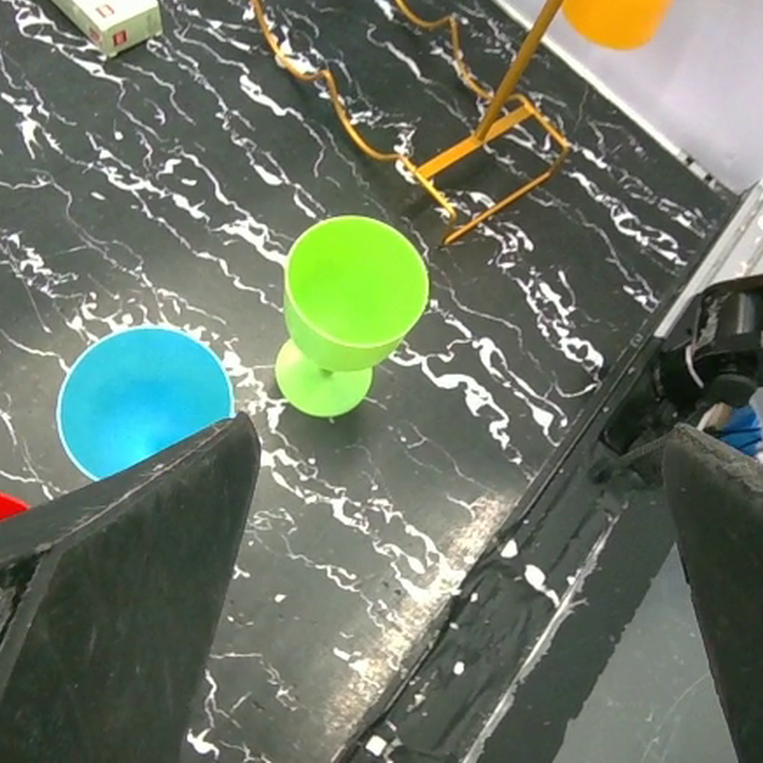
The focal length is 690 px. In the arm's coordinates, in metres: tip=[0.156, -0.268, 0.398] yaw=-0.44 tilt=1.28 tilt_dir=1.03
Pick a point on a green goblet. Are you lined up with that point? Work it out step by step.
Green goblet: at (356, 280)
Going straight down, the gripper lands at: (284, 570)
Gap right in the image ~ 0.015 m
Gap up in the image ~ 0.170 m
Image right, in the arm's axes = (cos(yaw), sin(yaw)) = (cos(-0.44), sin(-0.44)) = (0.905, -0.426)
Image up, in the arm's axes = (-sin(yaw), cos(yaw)) = (0.426, 0.905)
Move = gap right * image right + gap up * image up = 0.015 * (0.905, -0.426) + 0.170 * (0.426, 0.905) = (0.086, 0.147) m
Goal = tip + move = (0.156, -0.268) + (0.086, 0.147) = (0.242, -0.121) m
Length of the move = sqrt(0.086**2 + 0.147**2) = 0.170 m
Lined up (within 0.02 m)? 0.170 >= 0.02, so no
